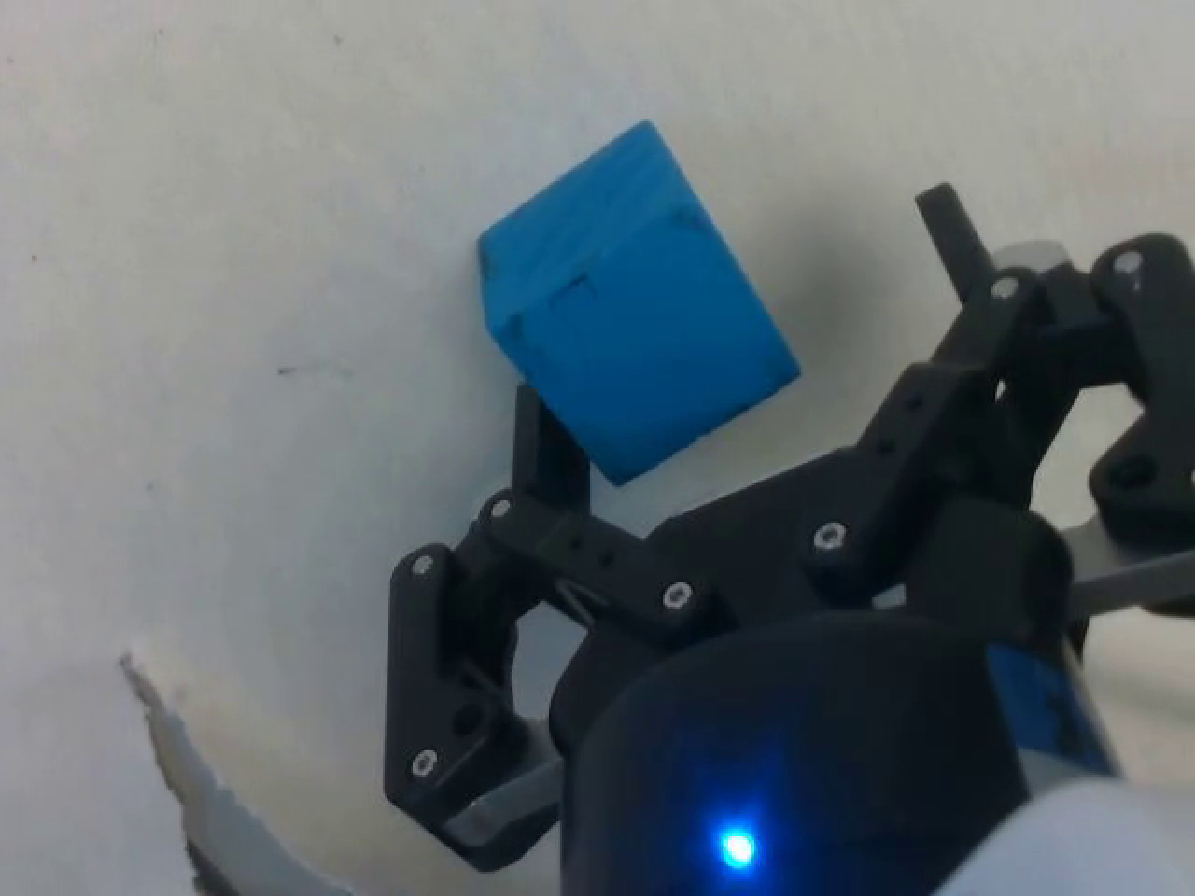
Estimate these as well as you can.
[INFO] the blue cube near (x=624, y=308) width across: 4.7 cm.
